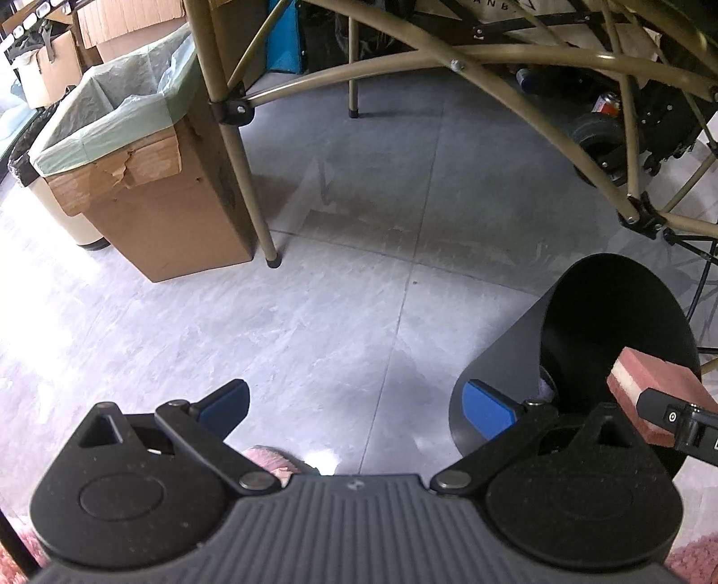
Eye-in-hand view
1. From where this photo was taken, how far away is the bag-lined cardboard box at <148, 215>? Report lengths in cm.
37.5 cm
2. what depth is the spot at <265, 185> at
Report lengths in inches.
24.2 in
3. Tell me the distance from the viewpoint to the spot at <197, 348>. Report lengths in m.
0.485 m
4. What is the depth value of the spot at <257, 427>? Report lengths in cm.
44.0 cm
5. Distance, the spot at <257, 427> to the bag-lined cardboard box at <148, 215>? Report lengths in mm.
332 mm
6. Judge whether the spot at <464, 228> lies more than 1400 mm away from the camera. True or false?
false
